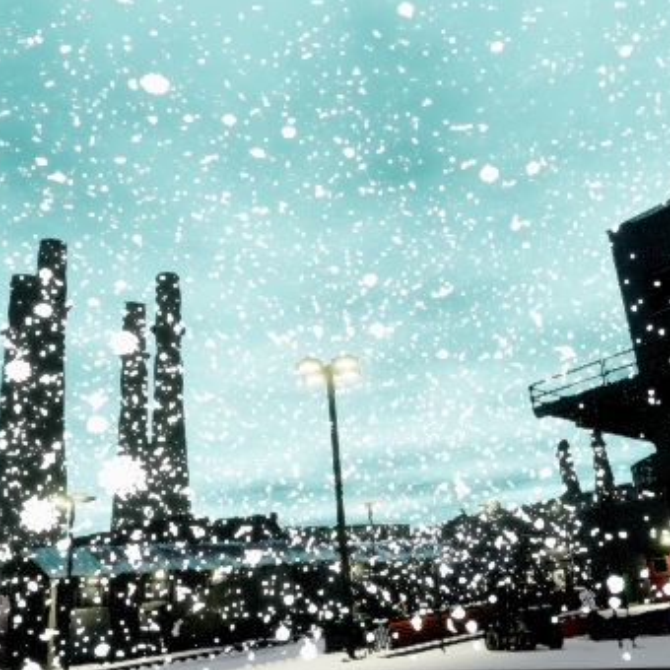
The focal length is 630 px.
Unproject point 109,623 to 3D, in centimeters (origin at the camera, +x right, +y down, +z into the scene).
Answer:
(-1603, 2158, 4746)

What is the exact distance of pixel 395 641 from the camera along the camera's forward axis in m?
20.6

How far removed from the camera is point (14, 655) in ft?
139

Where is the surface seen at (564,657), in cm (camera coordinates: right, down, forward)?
(515, 727, 1271)

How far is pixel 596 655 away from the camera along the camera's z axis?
12264mm

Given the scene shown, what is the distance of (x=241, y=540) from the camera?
56.0 meters

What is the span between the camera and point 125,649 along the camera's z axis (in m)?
47.2

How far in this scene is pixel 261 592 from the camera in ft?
125

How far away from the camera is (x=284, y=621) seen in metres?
42.8

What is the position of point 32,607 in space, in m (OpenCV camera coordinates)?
(-19.96, 18.98, 45.00)

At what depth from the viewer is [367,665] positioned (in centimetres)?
1705

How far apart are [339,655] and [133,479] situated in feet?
72.6

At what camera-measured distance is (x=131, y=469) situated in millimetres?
2497
